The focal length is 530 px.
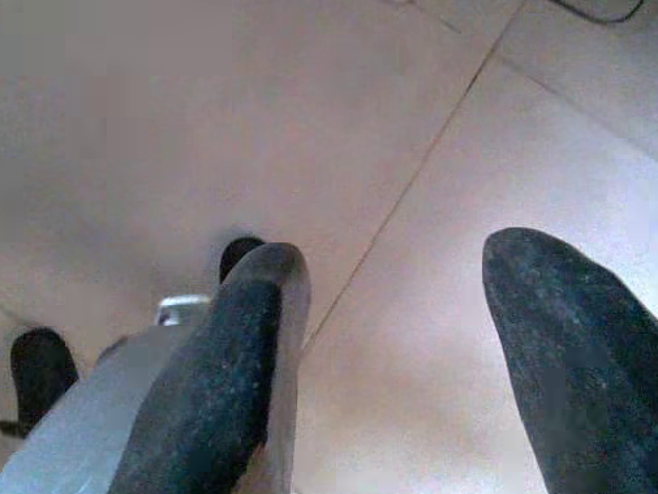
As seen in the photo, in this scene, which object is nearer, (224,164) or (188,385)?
(188,385)

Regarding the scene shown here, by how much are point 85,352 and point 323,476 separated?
32.3 cm

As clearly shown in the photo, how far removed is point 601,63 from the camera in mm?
606

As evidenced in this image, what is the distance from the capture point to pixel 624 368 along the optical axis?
61 millimetres

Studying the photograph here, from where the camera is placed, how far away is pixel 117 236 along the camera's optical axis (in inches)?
24.19

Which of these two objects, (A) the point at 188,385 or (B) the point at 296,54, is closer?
(A) the point at 188,385

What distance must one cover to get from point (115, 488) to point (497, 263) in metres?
0.066

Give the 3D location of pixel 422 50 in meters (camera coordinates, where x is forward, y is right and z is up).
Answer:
(0.593, 0.108, 0.228)

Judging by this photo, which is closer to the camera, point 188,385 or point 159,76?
point 188,385

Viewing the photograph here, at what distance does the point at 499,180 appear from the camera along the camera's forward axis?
0.619m

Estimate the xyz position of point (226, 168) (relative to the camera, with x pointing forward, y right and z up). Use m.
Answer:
(0.608, -0.121, 0.093)

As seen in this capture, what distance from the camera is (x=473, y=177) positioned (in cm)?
61.7

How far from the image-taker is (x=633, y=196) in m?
0.629

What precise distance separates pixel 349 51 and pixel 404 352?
357 millimetres

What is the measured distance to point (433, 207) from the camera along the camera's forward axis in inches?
24.38

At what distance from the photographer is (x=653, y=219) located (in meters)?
0.634

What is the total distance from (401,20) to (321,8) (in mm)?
94

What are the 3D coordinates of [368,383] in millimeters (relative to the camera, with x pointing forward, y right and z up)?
(632, 46, -160)

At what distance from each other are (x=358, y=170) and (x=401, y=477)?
36.8 centimetres

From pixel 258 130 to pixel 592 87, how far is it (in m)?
0.396

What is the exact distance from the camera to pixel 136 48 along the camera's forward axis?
1.931 ft
